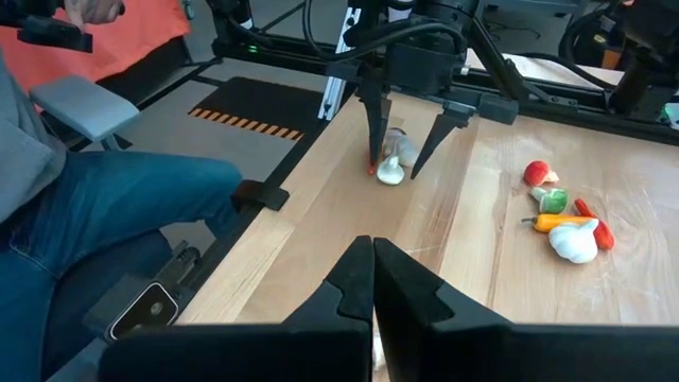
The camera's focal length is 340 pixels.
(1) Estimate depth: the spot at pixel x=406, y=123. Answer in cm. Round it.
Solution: 45
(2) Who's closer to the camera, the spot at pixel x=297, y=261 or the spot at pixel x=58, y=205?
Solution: spot at pixel x=297, y=261
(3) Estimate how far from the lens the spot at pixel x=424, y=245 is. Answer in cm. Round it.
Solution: 32
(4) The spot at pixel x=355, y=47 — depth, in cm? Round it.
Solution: 30
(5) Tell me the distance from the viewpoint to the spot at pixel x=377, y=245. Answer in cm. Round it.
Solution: 10
